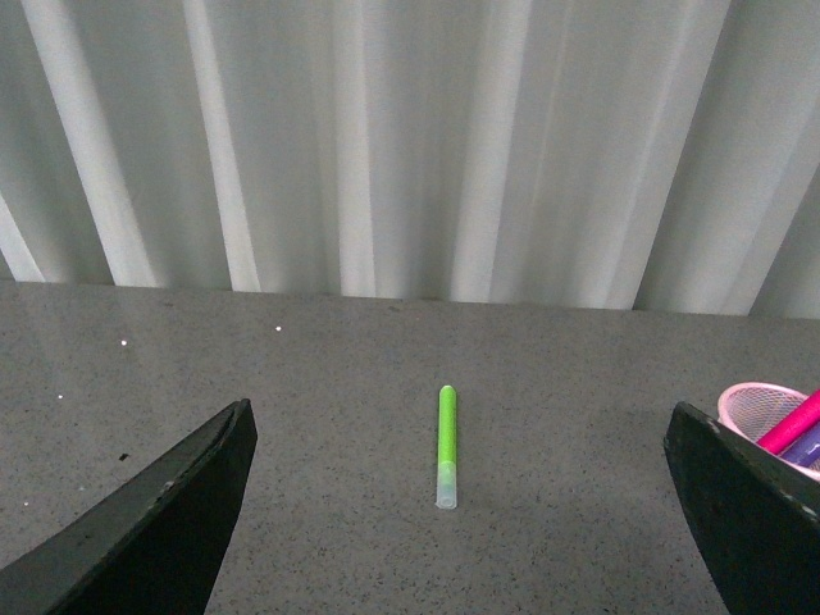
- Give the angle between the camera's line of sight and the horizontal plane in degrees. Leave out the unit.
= 30
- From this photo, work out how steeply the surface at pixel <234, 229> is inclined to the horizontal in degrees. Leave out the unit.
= 83
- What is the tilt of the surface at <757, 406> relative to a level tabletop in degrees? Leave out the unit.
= 69
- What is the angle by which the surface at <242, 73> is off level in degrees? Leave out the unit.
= 88
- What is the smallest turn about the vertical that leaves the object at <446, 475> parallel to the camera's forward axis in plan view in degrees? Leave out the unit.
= 3
